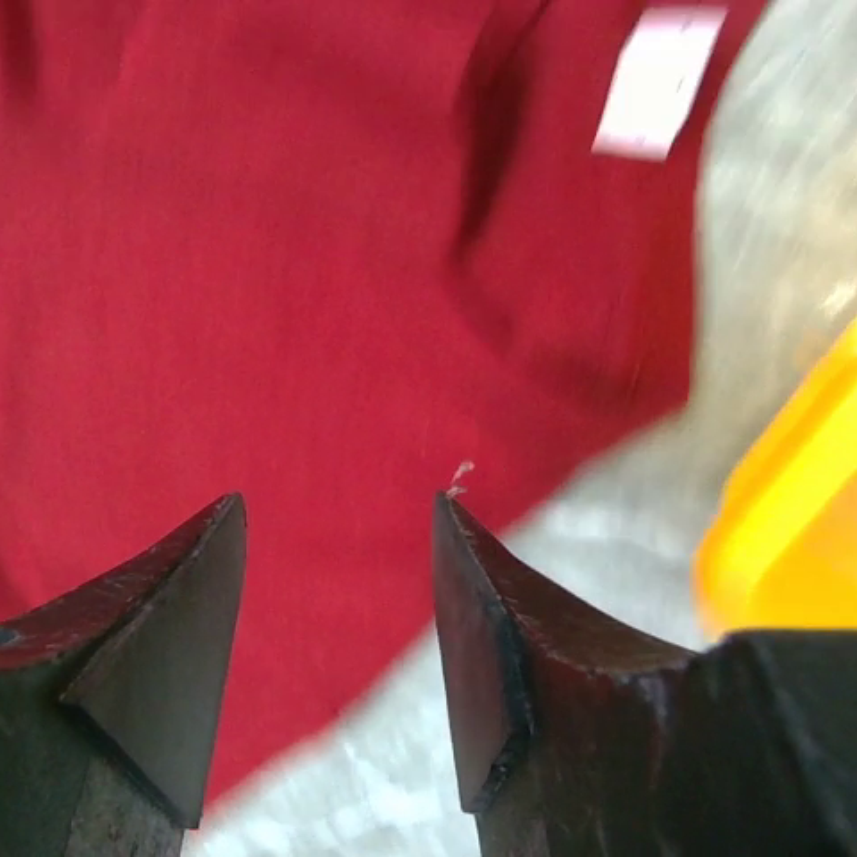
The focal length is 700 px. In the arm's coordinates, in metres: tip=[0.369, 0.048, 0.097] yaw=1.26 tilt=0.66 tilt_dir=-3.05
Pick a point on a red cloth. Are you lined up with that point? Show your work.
Red cloth: pixel (129, 259)
Where the gripper would land if lowered straight down: (418, 421)
Offset right in the picture: about -0.103 m
Offset up in the picture: about 0.048 m
Picture right, in the arm's axes = (cos(yaw), sin(yaw)) = (cos(1.26), sin(1.26)) = (0.306, 0.952)
Picture up, in the arm's axes = (-sin(yaw), cos(yaw)) = (-0.952, 0.306)
Move = offset right * picture right + offset up * picture up = -0.103 * (0.306, 0.952) + 0.048 * (-0.952, 0.306) = (-0.077, -0.083) m
Goal = tip + move = (0.369, 0.048) + (-0.077, -0.083) = (0.292, -0.035) m
Length of the move = sqrt((-0.077)^2 + (-0.083)^2) = 0.113 m
Lined up (within 0.02 m)? 0.113 >= 0.02, so no
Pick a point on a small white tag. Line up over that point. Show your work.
Small white tag: pixel (665, 54)
Where the gripper would land if lowered straight down: (418, 421)
Offset right in the picture: about 0.062 m
Offset up in the picture: about 0.100 m
Picture right, in the arm's axes = (cos(yaw), sin(yaw)) = (cos(1.26), sin(1.26)) = (0.306, 0.952)
Picture up, in the arm's axes = (-sin(yaw), cos(yaw)) = (-0.952, 0.306)
Move = offset right * picture right + offset up * picture up = 0.062 * (0.306, 0.952) + 0.100 * (-0.952, 0.306) = (-0.076, 0.090) m
Goal = tip + move = (0.369, 0.048) + (-0.076, 0.090) = (0.293, 0.138) m
Length of the move = sqrt((-0.076)^2 + 0.090^2) = 0.118 m
Lined up to begin with (within 0.02 m)? 0.118 >= 0.02, so no
